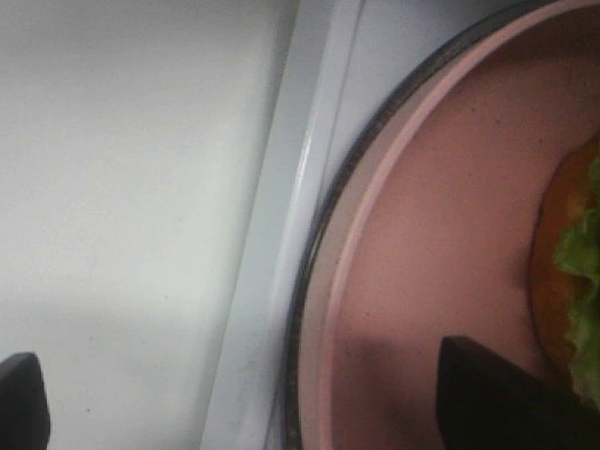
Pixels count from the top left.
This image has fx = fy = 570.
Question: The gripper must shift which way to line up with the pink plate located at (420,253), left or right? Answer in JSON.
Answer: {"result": "right"}

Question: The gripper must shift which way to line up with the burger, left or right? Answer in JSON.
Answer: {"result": "right"}

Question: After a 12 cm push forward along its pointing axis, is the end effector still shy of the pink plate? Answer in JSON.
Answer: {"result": false}

